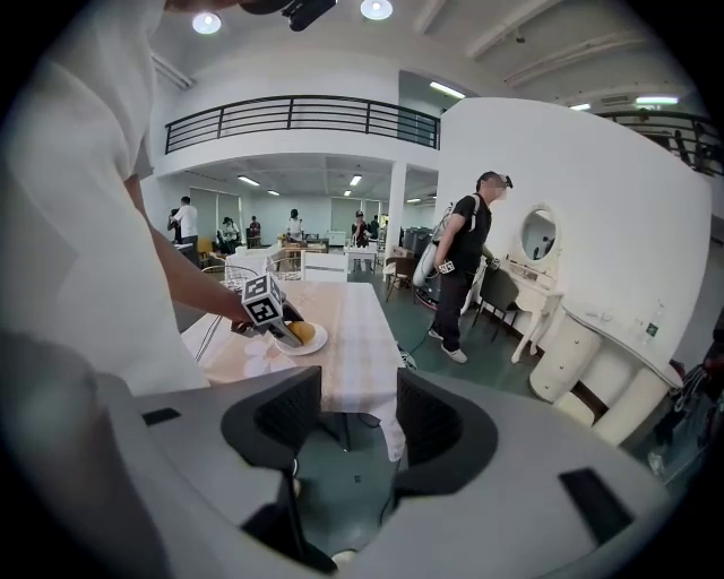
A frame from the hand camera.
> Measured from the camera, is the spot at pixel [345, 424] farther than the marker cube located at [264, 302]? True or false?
true
